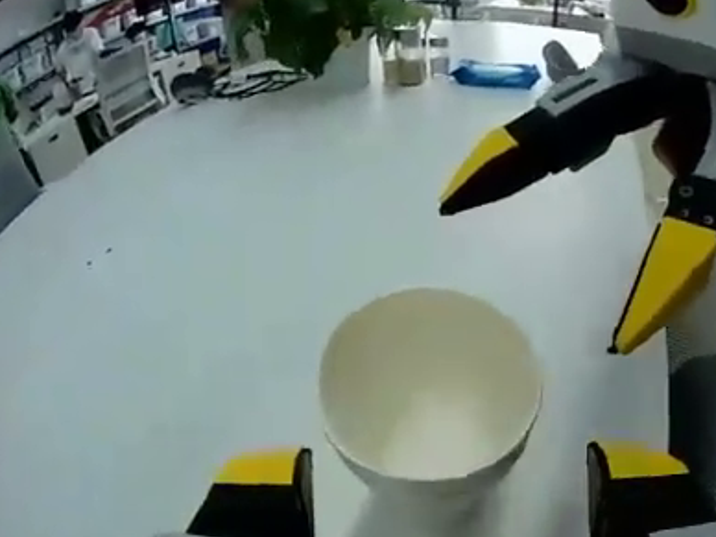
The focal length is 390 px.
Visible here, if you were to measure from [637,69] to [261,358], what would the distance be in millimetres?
299

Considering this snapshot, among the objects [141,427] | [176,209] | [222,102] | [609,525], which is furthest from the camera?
[222,102]

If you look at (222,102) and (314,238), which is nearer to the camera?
(314,238)

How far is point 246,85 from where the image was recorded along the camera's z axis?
95.1 centimetres

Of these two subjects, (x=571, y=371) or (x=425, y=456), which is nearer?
(x=425, y=456)

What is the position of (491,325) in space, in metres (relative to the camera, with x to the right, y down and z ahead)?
(0.045, 0.020, 0.127)

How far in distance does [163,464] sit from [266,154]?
0.45m

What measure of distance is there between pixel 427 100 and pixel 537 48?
2.185ft

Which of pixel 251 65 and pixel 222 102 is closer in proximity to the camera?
pixel 222 102

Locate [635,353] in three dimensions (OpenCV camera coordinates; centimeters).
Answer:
(19.0, 6.2, 21.7)

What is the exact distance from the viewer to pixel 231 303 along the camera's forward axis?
32.8 cm

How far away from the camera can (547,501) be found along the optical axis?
0.17 metres

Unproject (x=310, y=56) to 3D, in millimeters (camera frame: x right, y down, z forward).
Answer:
(-112, -412, 688)

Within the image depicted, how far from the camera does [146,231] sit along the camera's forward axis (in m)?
0.46

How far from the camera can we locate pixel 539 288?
0.28 meters

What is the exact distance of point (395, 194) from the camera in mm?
413

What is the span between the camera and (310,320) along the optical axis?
0.983ft

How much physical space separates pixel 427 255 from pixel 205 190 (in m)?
0.34

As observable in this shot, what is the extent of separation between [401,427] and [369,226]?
11.18 inches

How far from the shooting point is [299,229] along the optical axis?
0.39 meters

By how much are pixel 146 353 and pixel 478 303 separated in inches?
11.47

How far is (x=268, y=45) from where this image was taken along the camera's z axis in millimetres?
719

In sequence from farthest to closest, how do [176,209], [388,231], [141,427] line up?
[176,209] > [388,231] > [141,427]
